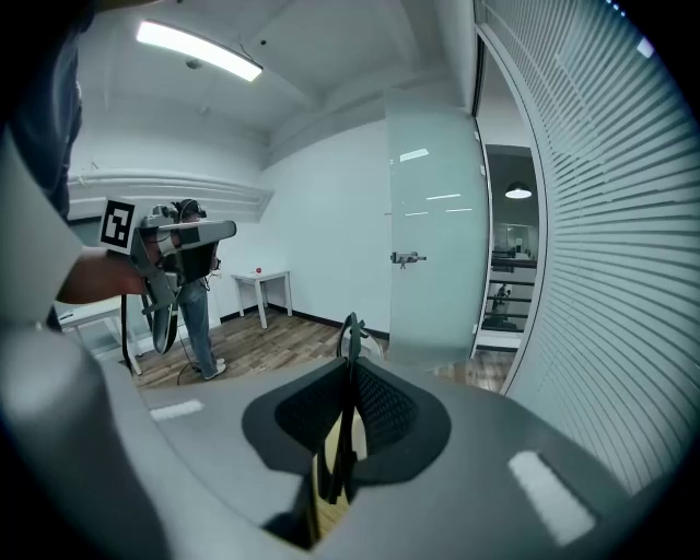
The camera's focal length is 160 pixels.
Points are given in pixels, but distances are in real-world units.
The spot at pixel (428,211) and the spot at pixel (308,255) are 1.58 m apart.
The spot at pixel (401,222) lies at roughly 1.02 m from the camera.
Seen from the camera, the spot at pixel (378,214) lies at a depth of 1.63 m.
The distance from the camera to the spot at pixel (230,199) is 2.09 m.
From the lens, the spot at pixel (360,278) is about 1.87 m away.
